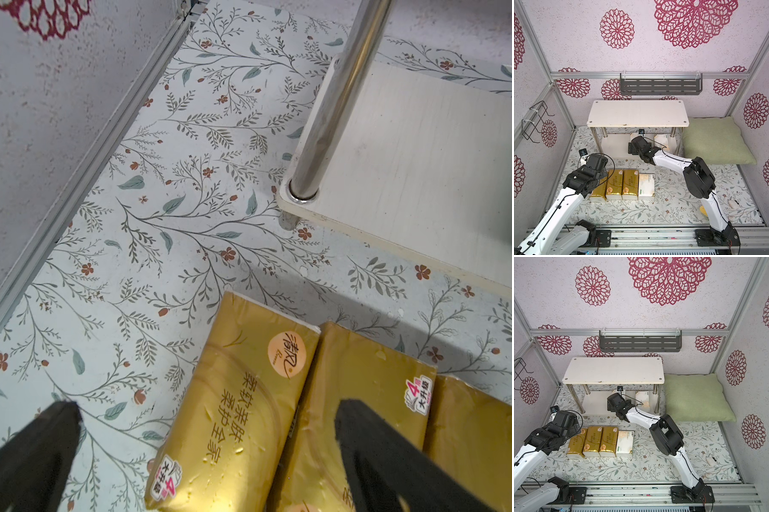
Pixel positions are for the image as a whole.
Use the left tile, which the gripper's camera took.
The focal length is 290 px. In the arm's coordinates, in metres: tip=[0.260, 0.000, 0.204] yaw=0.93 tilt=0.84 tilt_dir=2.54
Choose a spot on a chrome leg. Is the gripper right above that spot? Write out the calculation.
Chrome leg: at (335, 102)
Spot straight below the gripper: (222, 391)
Gap right in the picture ~ 0.075 m
Gap up in the picture ~ 0.159 m
Picture right, in the arm's axes = (cos(yaw), sin(yaw)) = (cos(0.93), sin(0.93)) = (0.598, 0.802)
Picture up, in the arm's axes = (-sin(yaw), cos(yaw)) = (-0.802, 0.598)
Move = gap right * picture right + gap up * picture up = 0.075 * (0.598, 0.802) + 0.159 * (-0.802, 0.598) = (-0.083, 0.155) m
New position = tip + move = (0.260, 0.000) + (-0.083, 0.155) = (0.177, 0.155) m
Length of the move = sqrt((-0.083)**2 + 0.155**2) = 0.176 m
Lined up (within 0.02 m)? 0.176 >= 0.02, so no
